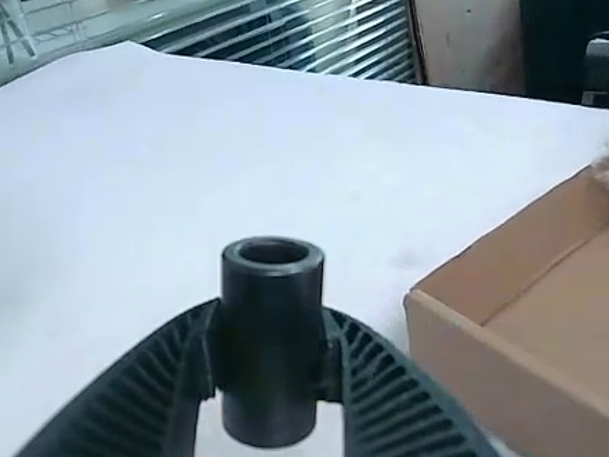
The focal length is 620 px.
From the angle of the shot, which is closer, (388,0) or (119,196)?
(119,196)

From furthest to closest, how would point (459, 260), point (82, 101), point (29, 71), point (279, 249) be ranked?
point (29, 71) → point (82, 101) → point (459, 260) → point (279, 249)

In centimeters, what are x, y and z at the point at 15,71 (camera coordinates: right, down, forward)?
(-34.1, -18.6, 73.2)

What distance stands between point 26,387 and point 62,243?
115 mm

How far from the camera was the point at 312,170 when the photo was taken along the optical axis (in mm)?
380

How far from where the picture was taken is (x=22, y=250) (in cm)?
35.7

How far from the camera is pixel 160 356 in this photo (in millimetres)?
109

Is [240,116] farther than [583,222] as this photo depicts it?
Yes

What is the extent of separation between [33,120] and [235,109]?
19.5cm

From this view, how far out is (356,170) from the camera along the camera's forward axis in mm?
369

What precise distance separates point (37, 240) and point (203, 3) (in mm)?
615

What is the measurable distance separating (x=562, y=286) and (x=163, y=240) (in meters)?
0.206

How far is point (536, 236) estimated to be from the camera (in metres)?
0.234

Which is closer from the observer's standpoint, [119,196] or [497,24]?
[119,196]

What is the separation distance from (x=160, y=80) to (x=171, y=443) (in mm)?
530

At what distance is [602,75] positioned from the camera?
1.991 ft

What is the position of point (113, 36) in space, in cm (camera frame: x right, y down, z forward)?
(-25.5, -25.7, 82.8)

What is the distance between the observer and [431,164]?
0.357 m

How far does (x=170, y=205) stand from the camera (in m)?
0.377

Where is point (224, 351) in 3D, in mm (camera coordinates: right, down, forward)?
(-15, 23, 118)

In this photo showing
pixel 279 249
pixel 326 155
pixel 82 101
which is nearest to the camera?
pixel 279 249

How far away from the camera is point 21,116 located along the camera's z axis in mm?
565

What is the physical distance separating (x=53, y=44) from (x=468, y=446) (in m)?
0.808
